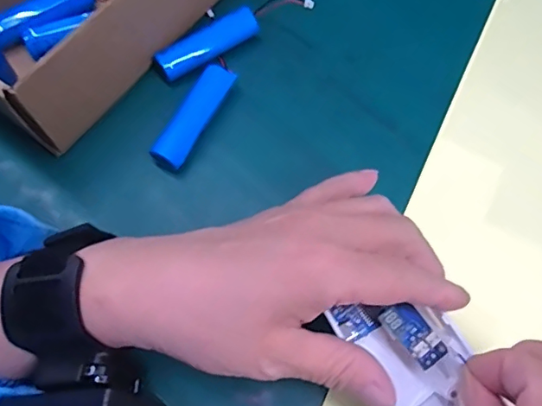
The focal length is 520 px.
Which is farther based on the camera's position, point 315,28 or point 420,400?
point 315,28

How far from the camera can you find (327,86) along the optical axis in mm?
333

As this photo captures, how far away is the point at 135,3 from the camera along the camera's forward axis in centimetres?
27.1

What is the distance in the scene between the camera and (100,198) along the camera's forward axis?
30.2cm

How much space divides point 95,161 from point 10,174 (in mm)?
47

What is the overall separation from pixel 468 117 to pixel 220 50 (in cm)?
16.1

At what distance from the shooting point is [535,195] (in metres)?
0.306

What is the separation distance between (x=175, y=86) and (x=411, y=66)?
155mm

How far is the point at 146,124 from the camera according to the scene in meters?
0.318

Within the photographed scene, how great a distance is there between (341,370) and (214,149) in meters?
0.161

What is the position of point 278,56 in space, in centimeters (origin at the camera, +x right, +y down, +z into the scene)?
(0.5, -9.5, 33.8)

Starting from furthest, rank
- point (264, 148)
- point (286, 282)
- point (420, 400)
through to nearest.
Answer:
point (264, 148)
point (420, 400)
point (286, 282)

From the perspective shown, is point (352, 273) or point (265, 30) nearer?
point (352, 273)

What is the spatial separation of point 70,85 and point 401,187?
192mm

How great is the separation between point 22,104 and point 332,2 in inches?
8.51

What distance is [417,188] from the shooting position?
307 millimetres

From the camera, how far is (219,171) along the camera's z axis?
0.314 meters

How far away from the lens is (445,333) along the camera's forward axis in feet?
0.795

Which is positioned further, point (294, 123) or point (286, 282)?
point (294, 123)

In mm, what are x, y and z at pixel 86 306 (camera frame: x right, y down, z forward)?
(-71, 40, 200)

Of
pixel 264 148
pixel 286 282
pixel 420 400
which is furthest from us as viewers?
pixel 264 148

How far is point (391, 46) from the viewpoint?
13.76 inches

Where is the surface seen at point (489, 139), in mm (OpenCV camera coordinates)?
(135, -39, 317)
